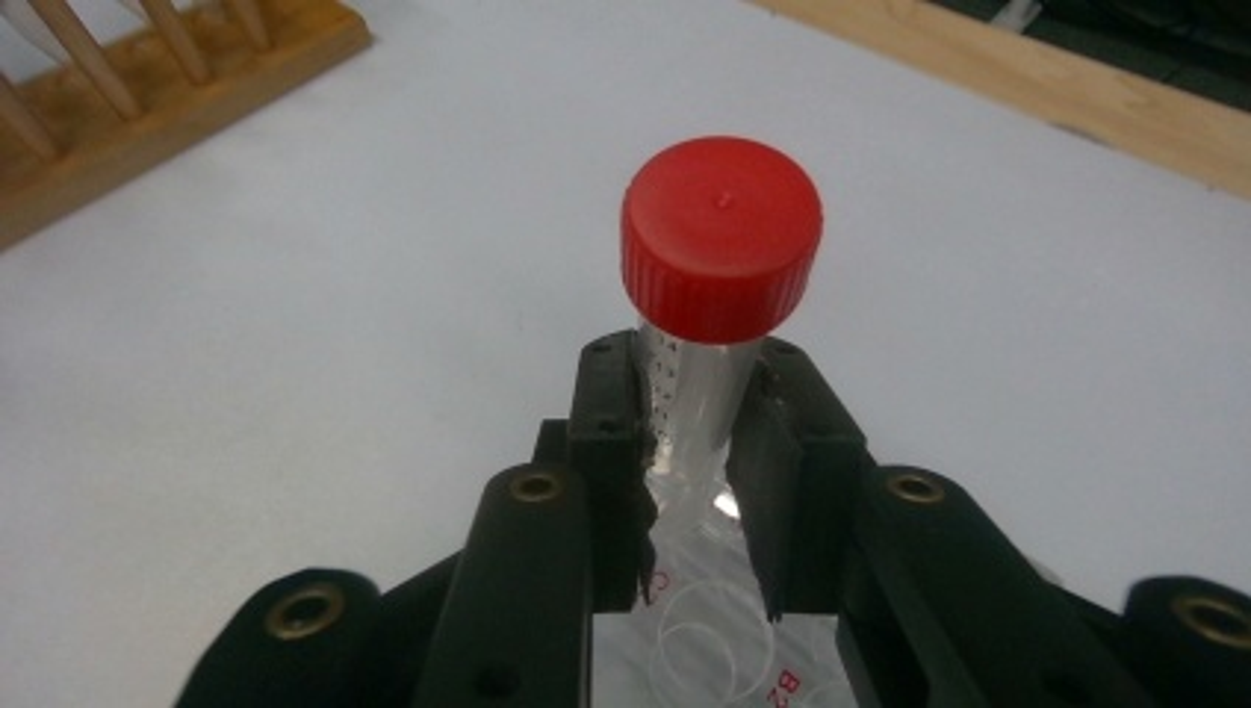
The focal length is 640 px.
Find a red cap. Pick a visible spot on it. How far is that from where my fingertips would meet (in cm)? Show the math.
Where the fingertips would meet: at (675, 390), depth ≈ 11.2 cm
Red cap: at (721, 234), depth ≈ 5.2 cm
Ahead = object depth − fingertip depth = 5.2 − 11.2 = -6.0 cm
Right of the fingertips ≈ -0.1 cm
Down from the fingertips ≈ -1.6 cm
Total distance = √(ahead² + right² + down²) = √((-6.0)² + (-0.1)² + (-1.6)²) = 6.2 cm
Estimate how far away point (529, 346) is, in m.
0.212
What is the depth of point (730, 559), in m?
0.169
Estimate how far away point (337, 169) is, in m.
0.257
